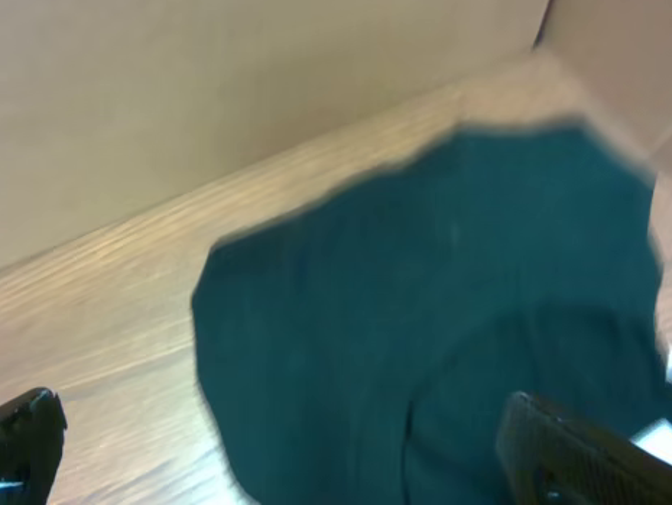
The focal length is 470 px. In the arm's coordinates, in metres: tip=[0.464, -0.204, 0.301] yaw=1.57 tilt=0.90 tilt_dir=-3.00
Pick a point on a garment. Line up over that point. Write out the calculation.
Garment: at (450, 290)
Spot straight below the gripper: (352, 459)
Offset right in the image ≈ 0.092 m
Offset up in the image ≈ 0.133 m
Image right, in the arm's axes = (cos(yaw), sin(yaw)) = (cos(1.57), sin(1.57)) = (0.001, 1.000)
Image up, in the arm's axes = (-sin(yaw), cos(yaw)) = (-1.000, 0.001)
Move = offset right × image right + offset up × image up = 0.092 × (0.001, 1.000) + 0.133 × (-1.000, 0.001) = (-0.133, 0.092) m
New position = tip + move = (0.464, -0.204) + (-0.133, 0.092) = (0.331, -0.112) m
Length of the move = √((-0.133)² + 0.092²) = 0.162 m
Lined up already (within 0.02 m)? 0.162 ≥ 0.02, so no
